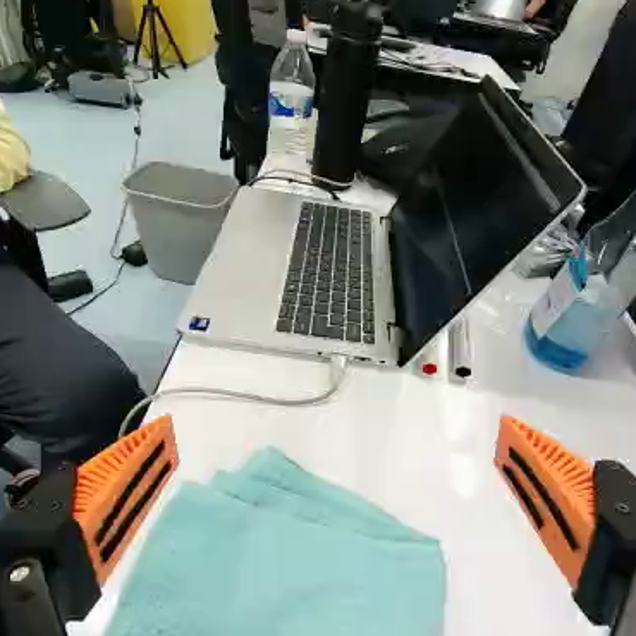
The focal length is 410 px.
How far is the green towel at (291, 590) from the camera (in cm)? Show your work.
Actual span ≈ 19.9 cm
Edges: (124, 590), (444, 590)
Span in the image = 444 - 124 = 320 px
Distance = focal length · actual span / span in the image = 410 · 19.9 / 320 = 25.5 cm
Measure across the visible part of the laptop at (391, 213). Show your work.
Actual span ≈ 36.6 cm
Edges: (249, 347), (512, 100)
Span in the image = √((512 - 249)² + (347 - 100)²) = 361 px
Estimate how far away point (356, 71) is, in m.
0.565
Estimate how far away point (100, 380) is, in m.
0.547
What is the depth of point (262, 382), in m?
0.385
